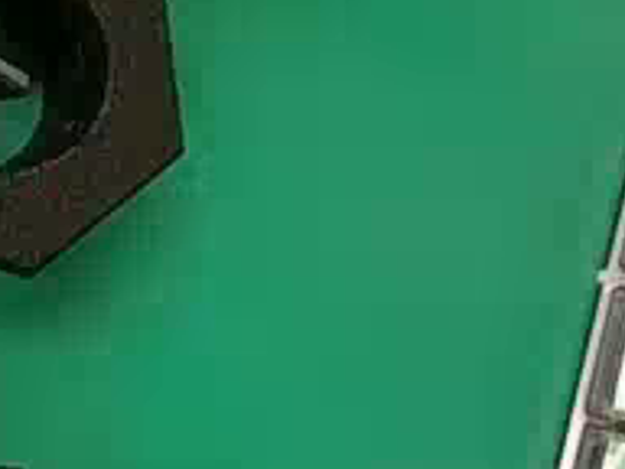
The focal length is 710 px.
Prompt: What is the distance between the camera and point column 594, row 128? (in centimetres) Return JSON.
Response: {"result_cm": 39}

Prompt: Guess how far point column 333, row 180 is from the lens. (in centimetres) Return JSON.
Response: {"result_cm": 28}

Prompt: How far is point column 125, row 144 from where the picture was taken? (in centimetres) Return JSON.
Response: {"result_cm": 18}

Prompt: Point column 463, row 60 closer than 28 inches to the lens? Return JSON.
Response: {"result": true}

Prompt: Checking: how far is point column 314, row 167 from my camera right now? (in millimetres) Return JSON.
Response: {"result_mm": 275}

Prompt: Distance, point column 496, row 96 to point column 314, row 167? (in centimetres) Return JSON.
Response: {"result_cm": 12}

